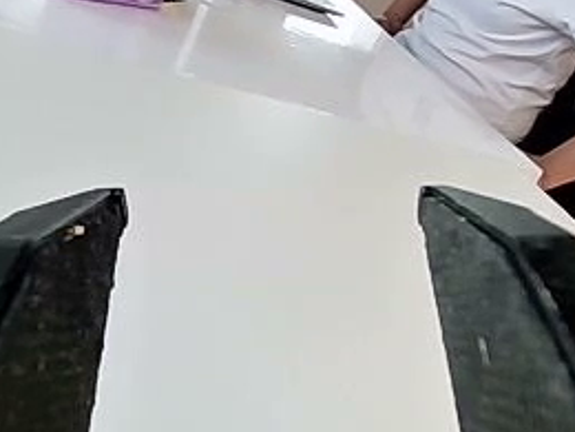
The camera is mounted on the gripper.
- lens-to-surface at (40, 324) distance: 7.2 centimeters
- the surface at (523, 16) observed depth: 112.3 centimeters
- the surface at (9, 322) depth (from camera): 6.6 centimeters
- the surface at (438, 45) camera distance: 123.3 centimeters
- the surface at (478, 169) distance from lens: 68.4 centimeters
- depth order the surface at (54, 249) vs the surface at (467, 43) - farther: the surface at (467, 43)
